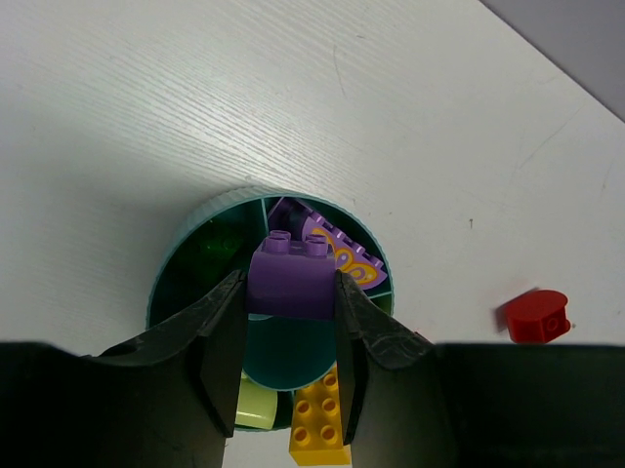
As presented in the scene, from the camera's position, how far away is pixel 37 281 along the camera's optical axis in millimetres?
268

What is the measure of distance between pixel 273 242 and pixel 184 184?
0.165 metres

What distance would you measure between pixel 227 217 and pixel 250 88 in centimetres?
10.3

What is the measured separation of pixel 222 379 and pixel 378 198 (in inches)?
10.26

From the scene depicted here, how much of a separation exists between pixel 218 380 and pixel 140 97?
23.5cm

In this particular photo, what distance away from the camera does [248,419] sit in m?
0.228

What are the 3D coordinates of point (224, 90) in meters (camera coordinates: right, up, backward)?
(-0.059, 0.108, -0.279)

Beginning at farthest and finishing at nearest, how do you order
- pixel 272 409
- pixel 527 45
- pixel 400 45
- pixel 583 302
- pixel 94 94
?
pixel 583 302
pixel 527 45
pixel 400 45
pixel 94 94
pixel 272 409

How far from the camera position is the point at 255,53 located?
0.921ft

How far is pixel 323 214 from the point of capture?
0.236 meters

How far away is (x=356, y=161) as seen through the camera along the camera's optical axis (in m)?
0.321

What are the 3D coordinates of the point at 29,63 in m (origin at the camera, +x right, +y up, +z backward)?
(-0.176, 0.111, -0.242)

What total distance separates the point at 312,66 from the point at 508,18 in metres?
0.185

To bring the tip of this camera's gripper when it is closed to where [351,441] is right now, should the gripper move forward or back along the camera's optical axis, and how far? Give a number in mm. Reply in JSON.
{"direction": "back", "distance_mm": 60}

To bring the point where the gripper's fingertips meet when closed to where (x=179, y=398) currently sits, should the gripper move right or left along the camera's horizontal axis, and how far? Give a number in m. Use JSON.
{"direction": "left", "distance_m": 0.017}

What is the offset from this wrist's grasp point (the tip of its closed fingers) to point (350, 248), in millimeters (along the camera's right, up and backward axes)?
(31, 11, -68)

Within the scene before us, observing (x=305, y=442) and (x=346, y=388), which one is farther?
(x=305, y=442)

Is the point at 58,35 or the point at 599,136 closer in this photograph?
the point at 58,35

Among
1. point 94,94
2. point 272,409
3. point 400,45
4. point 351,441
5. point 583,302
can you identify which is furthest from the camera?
point 583,302

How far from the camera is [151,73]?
264mm

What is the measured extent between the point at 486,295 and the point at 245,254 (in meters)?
0.272

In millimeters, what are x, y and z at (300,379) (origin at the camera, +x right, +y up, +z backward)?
(-3, -79, -213)

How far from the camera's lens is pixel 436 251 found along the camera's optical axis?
1.191 ft

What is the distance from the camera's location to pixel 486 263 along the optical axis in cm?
38.5

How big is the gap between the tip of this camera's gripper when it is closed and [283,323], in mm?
101

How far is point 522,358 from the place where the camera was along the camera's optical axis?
0.109 ft
